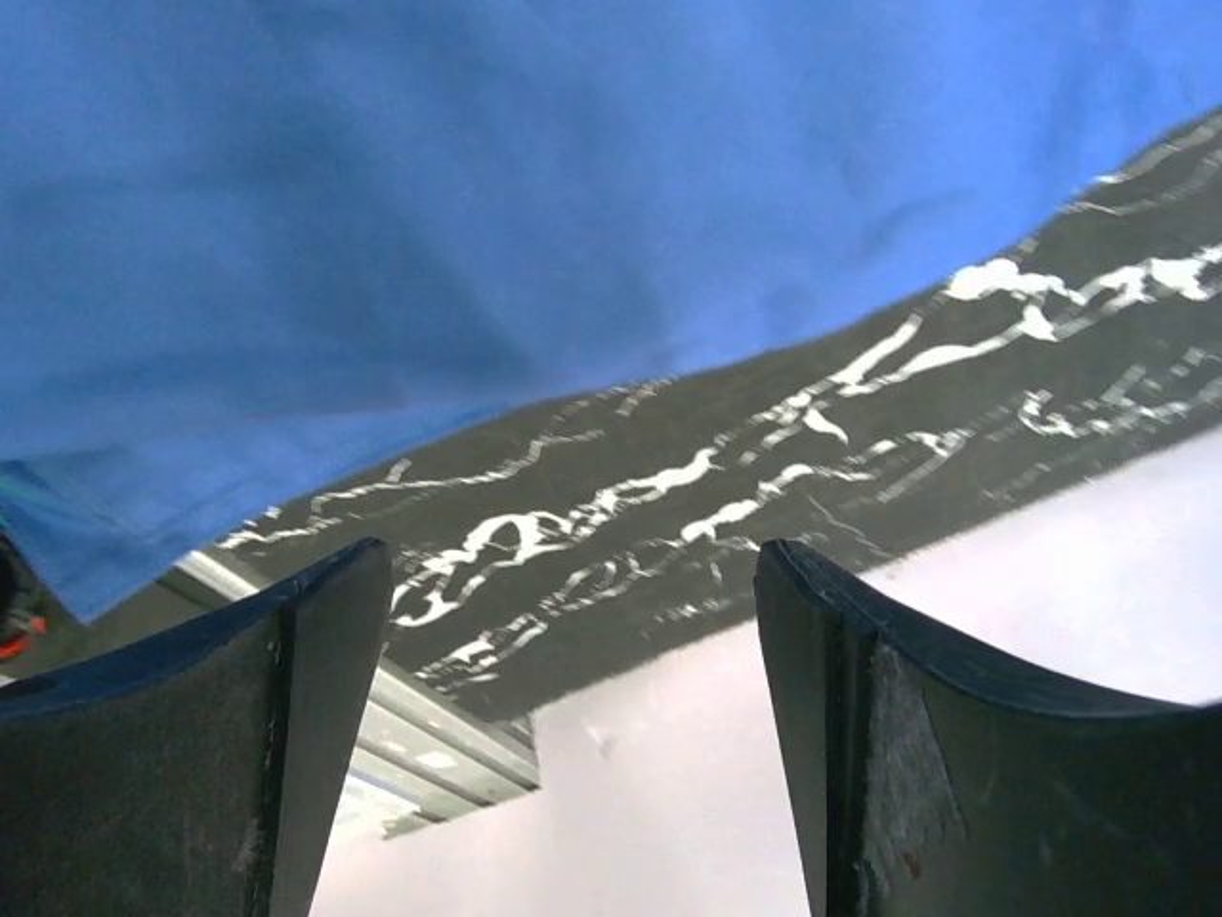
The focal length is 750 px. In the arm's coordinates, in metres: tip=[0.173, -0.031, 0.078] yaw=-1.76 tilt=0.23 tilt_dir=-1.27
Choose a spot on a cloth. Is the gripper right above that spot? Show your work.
Cloth: pixel (319, 234)
Where the gripper would land: (538, 408)
Offset right in the picture ≈ -0.040 m
Offset up in the picture ≈ 0.047 m
Picture right, in the arm's axes = (cos(yaw), sin(yaw)) = (cos(-1.76), sin(-1.76)) = (-0.188, -0.982)
Picture up, in the arm's axes = (-sin(yaw), cos(yaw)) = (0.982, -0.188)
Move = offset right × picture right + offset up × picture up = -0.040 × (-0.188, -0.982) + 0.047 × (0.982, -0.188) = (0.054, 0.030) m
New position = tip + move = (0.173, -0.031) + (0.054, 0.030) = (0.227, -0.001) m
Length of the move = √(0.054² + 0.030²) = 0.062 m
Lined up (within 0.02 m)? 0.062 ≥ 0.02, so no
